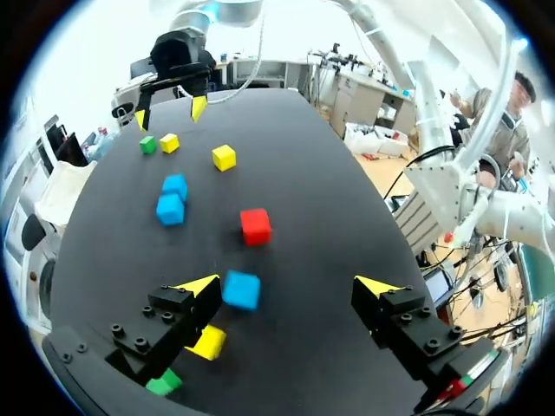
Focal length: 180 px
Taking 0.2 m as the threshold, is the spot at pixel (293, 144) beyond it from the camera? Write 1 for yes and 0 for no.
1
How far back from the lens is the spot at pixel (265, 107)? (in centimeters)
49.5 cm or so.
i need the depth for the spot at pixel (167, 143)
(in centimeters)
That's 30.5 cm.
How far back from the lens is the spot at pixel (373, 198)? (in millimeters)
301 mm, roughly.
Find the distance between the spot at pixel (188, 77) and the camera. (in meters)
About 0.208 m from the camera.
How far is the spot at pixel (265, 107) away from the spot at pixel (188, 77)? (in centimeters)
approx 32.0 cm
